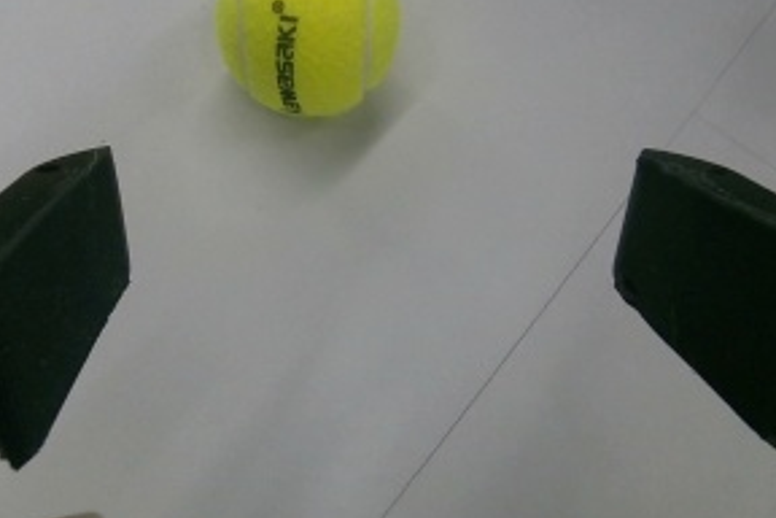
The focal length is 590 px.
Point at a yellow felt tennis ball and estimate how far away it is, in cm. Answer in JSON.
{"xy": [308, 14], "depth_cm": 18.2}
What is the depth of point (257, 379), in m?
0.19
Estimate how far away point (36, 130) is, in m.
0.22
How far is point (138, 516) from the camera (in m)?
0.17
